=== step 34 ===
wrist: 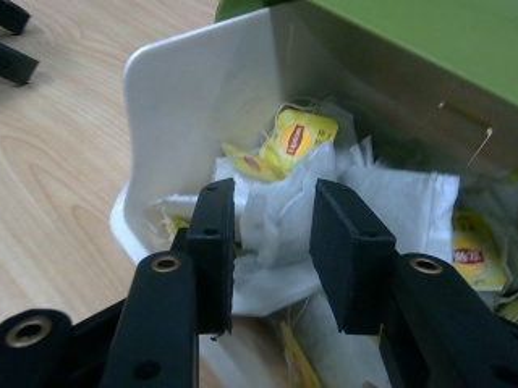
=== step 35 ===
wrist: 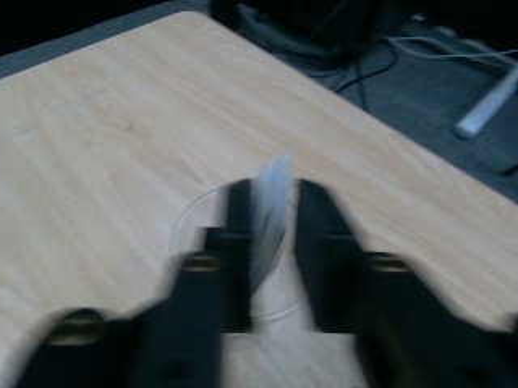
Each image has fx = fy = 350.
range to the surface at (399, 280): 0.07 m.
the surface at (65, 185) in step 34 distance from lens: 0.21 m.
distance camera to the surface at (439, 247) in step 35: 0.29 m.
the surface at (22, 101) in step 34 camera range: 0.26 m.
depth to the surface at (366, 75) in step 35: 1.56 m.
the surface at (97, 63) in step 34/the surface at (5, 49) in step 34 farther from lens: The surface at (97, 63) in step 34.
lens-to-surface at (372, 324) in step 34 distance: 0.08 m.
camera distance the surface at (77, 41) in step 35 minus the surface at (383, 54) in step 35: -0.35 m.
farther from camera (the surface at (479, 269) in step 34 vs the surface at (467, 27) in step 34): The surface at (479, 269) in step 34.
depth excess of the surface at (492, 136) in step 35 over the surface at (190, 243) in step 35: 1.15 m.
